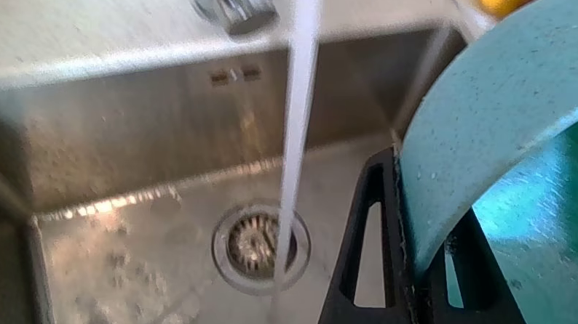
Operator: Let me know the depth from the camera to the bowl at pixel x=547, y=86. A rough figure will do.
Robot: Around 8 cm.
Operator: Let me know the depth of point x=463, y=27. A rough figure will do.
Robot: Around 53 cm.
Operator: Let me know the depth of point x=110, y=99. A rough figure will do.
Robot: Around 47 cm.
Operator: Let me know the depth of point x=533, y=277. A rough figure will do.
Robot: Around 16 cm.
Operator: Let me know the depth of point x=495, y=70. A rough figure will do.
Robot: Around 10 cm.
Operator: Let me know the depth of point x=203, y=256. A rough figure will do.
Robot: Around 60 cm.
